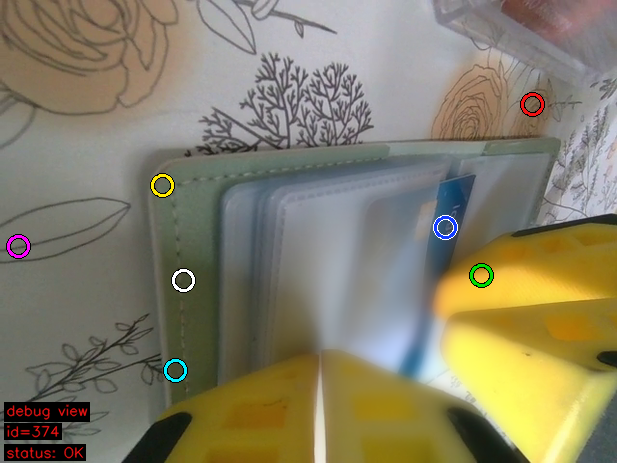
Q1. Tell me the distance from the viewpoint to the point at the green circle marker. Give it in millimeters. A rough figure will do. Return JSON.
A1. {"estimate_mm": 121}

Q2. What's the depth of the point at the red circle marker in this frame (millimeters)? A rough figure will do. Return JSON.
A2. {"estimate_mm": 136}

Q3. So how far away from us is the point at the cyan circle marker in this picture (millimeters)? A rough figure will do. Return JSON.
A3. {"estimate_mm": 80}

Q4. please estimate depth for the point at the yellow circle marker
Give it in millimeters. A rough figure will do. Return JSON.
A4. {"estimate_mm": 64}

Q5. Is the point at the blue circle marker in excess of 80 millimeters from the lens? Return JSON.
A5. {"estimate": true}

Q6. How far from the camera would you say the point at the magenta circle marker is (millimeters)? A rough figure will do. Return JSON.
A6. {"estimate_mm": 55}

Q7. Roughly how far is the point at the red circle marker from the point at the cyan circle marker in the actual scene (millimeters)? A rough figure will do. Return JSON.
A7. {"estimate_mm": 145}

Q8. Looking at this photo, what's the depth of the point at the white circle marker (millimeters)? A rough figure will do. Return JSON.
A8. {"estimate_mm": 72}

